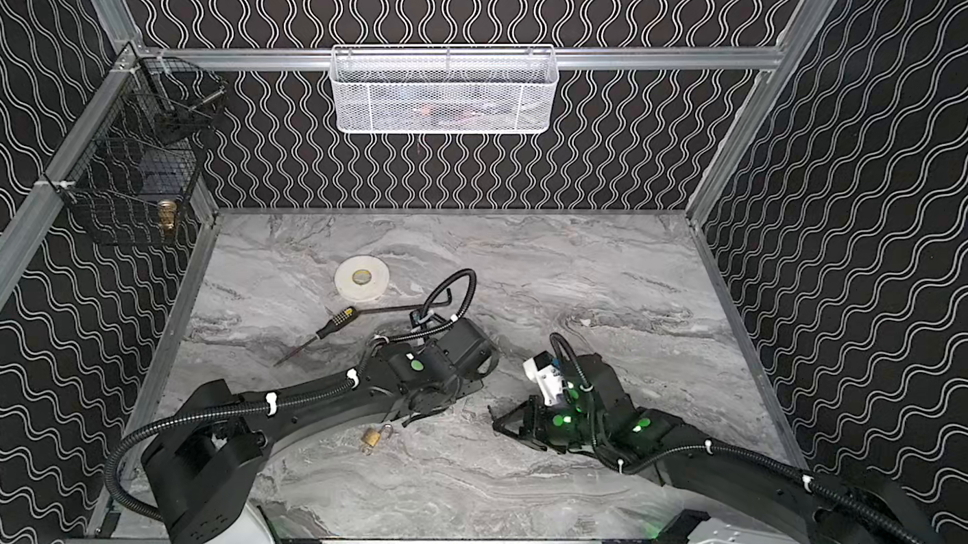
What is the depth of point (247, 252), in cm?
114.8
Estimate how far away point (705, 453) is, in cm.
55.6
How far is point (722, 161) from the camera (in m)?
1.112
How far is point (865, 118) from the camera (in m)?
0.774
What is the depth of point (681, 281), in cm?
109.9
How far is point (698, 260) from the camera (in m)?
1.135
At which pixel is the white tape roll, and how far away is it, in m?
(363, 279), 1.086 m
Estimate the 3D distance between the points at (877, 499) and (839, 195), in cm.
55.5
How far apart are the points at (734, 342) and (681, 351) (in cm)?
11.0
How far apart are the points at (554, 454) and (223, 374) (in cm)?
62.0
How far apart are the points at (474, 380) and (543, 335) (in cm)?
31.3
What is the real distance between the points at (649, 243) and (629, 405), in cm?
60.2
